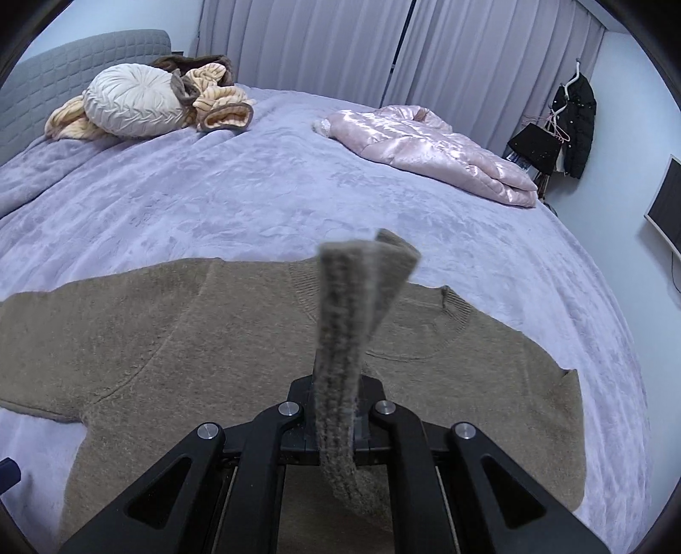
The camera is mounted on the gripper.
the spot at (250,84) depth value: 50.7in
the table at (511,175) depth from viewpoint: table not found
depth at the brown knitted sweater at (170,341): 6.5in
